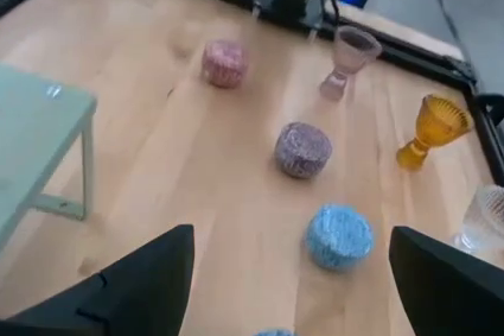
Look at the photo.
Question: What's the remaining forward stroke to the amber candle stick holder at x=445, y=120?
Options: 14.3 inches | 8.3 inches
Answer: 14.3 inches

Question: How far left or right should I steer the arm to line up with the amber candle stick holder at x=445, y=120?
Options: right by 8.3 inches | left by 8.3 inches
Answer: right by 8.3 inches

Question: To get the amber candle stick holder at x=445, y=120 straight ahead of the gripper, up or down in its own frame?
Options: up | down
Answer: down

